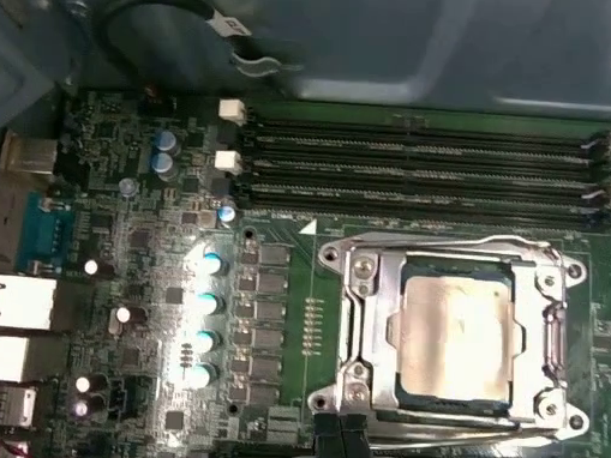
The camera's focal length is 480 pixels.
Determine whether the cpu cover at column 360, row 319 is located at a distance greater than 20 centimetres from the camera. no
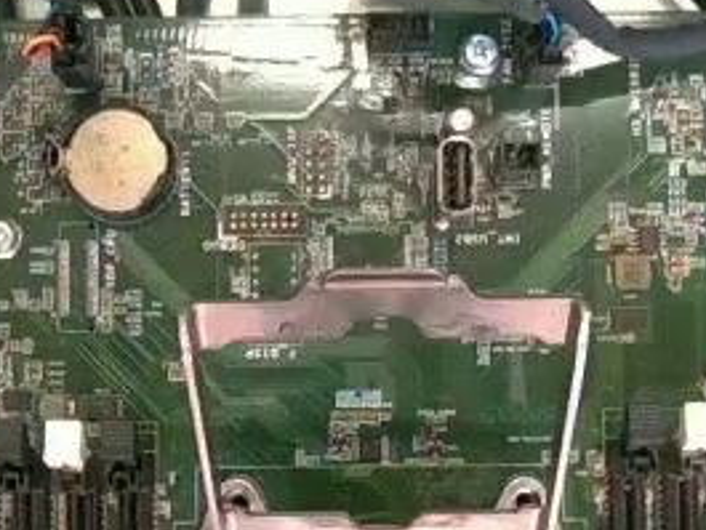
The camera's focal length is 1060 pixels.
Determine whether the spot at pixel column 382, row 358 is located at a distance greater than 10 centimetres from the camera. yes
